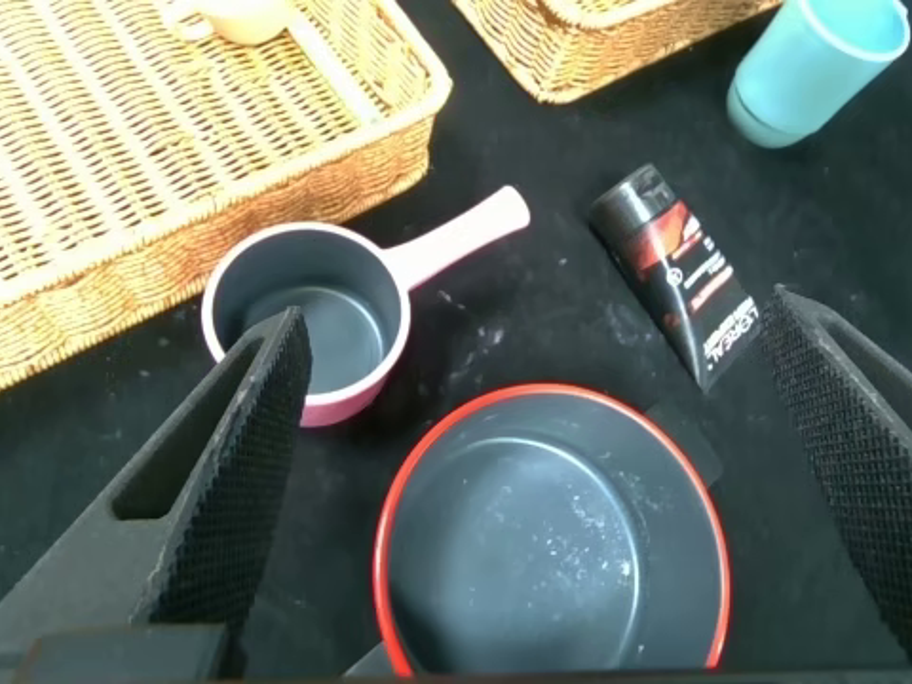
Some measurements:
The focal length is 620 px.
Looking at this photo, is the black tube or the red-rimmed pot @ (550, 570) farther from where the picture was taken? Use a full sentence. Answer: As for the black tube and the red-rimmed pot @ (550, 570), the farther away is the black tube.
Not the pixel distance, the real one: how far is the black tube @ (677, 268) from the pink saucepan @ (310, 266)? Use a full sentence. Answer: The black tube @ (677, 268) and the pink saucepan @ (310, 266) sit about 20.3 cm from each other.
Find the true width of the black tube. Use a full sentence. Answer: The true width of the black tube is 5.6 cm.
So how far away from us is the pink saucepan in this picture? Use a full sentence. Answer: From the viewpoint of this photo, the pink saucepan is 31.0 cm away.
